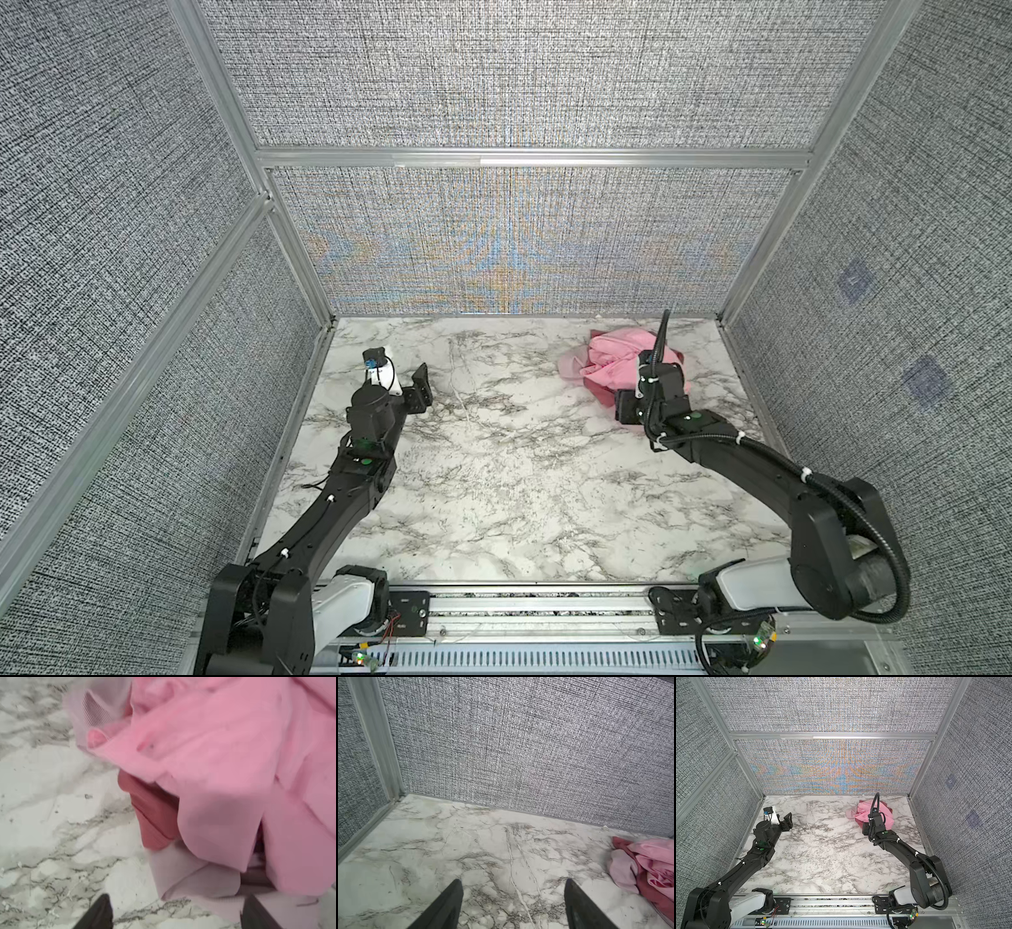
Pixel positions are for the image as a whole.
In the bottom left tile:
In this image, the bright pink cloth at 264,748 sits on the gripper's right.
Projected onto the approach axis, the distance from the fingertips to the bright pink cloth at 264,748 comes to 0.058 m.
